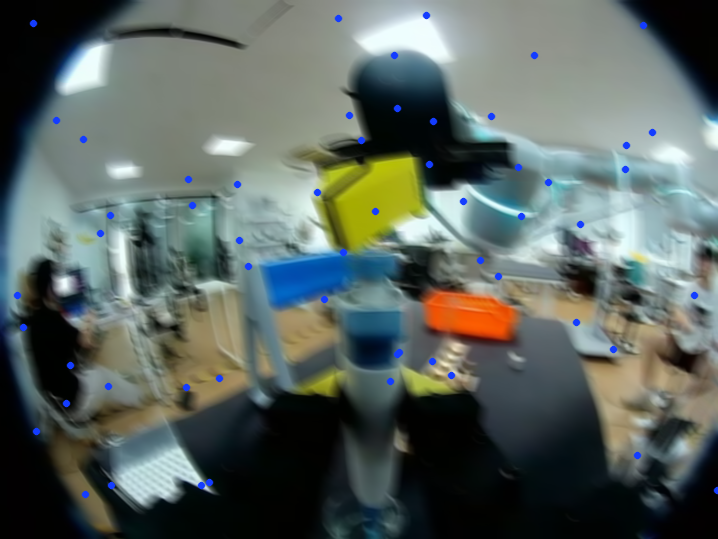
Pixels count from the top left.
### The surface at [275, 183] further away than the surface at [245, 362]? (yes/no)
yes

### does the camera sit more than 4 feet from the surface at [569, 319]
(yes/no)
yes

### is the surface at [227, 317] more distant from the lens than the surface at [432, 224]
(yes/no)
no

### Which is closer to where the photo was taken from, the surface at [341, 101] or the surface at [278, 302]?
the surface at [278, 302]

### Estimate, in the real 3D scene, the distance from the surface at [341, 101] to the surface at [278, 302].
around 9.2 feet

